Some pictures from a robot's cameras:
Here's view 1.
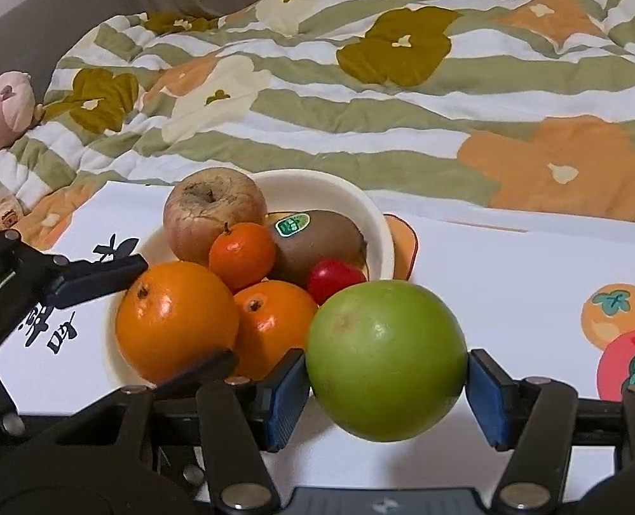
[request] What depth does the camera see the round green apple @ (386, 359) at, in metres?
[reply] 0.119 m
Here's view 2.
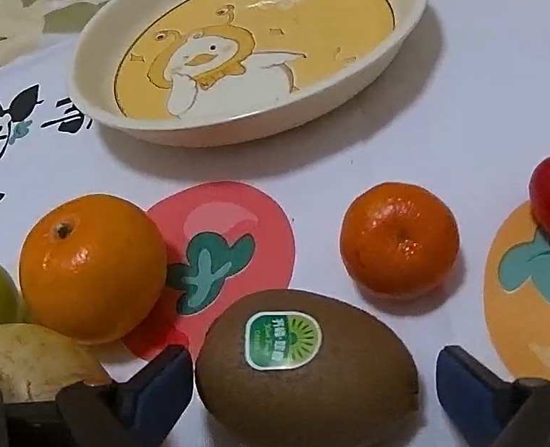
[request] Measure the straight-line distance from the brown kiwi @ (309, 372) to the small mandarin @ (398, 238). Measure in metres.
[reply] 0.060 m
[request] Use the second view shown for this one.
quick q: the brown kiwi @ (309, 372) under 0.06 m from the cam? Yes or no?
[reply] No
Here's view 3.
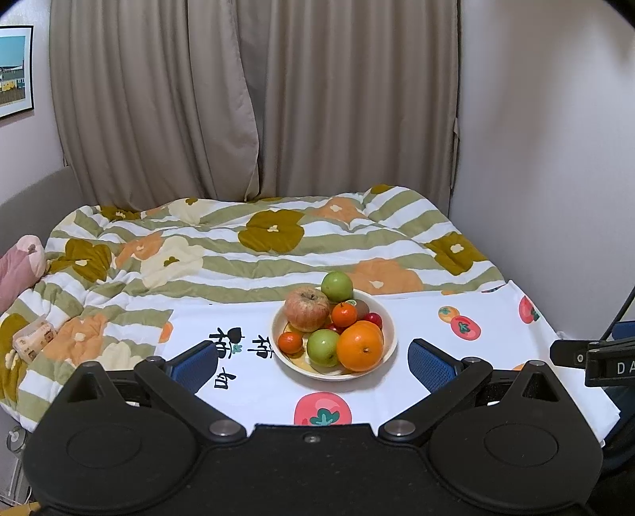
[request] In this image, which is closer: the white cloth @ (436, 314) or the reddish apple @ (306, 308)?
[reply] The reddish apple
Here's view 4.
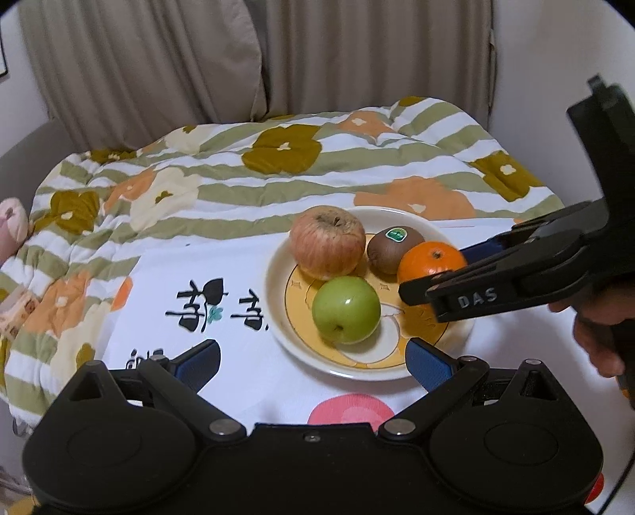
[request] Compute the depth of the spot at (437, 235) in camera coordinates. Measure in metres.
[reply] 0.288 m
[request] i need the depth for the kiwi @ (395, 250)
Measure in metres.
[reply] 0.266 m
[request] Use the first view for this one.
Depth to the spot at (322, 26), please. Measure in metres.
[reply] 1.059 m
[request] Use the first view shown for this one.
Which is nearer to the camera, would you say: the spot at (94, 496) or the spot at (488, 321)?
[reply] The spot at (94, 496)
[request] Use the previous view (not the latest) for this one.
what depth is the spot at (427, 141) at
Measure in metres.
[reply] 1.360 m
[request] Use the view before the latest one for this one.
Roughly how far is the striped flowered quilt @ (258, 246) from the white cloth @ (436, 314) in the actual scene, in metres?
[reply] 0.719 m
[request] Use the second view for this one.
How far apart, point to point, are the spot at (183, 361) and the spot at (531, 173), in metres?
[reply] 0.139 m
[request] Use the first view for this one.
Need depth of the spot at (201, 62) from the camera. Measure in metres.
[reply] 1.082 m
